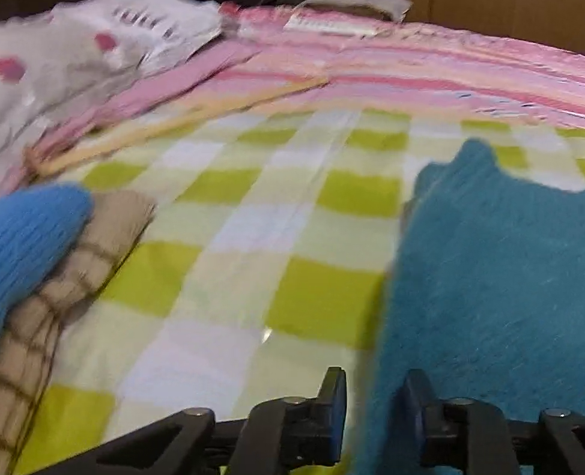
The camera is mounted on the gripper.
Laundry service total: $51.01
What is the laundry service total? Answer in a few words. $51.01
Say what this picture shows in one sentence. Black gripper parts are at the bottom edge in front of a bed with a checked sheet, with a teal cloth item on the right and blue and brown checked fabric on the left.
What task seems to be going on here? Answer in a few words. Handling clothes or cloth on a bed
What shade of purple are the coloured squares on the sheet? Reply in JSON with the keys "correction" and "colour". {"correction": "The coloured squares are not purple", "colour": "yellow-green"}
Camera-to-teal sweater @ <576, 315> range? 16.3 centimetres.
